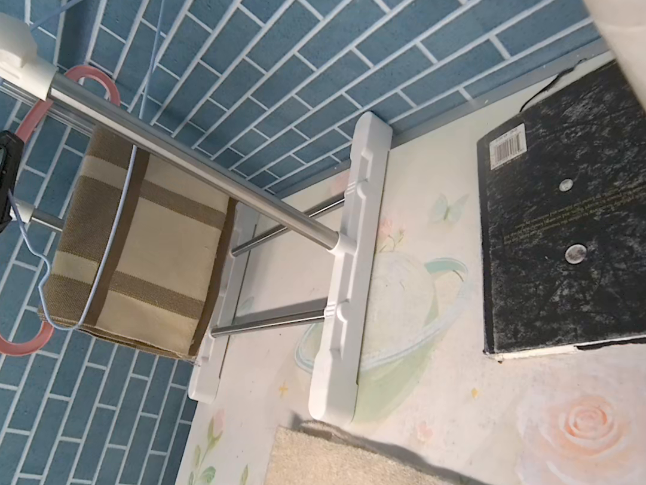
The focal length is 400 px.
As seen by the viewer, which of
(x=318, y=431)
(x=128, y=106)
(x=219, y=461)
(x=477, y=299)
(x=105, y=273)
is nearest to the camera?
(x=477, y=299)

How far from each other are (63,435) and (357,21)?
2.507 feet

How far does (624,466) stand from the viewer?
0.26 m

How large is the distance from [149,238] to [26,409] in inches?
14.27

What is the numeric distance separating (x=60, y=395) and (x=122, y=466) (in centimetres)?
17.3

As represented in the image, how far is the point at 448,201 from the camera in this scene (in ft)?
1.52

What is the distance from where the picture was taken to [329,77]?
1.768 feet

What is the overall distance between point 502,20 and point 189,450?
76.3 centimetres

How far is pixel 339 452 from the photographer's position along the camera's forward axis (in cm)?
41.8

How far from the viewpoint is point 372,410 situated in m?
0.43

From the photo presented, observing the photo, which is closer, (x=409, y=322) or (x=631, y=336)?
(x=631, y=336)

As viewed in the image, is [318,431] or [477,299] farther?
[318,431]

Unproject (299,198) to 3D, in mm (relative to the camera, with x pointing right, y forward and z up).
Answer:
(-43, 733, 70)

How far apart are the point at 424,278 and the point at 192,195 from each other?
395 mm

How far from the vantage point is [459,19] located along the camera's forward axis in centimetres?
43.7

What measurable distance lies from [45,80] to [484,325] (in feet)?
1.32

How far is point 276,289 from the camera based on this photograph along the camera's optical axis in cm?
68.0

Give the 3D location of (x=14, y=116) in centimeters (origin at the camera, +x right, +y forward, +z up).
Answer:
(-53.9, 69.0, 20.3)

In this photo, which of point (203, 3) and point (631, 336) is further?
point (203, 3)

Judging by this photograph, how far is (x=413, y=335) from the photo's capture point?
427 mm

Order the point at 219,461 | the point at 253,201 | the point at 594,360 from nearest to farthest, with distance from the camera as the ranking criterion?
the point at 594,360, the point at 253,201, the point at 219,461

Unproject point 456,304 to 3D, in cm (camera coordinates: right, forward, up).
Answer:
(13.0, 40.2, -5.9)

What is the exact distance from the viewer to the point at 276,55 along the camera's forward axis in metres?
0.52
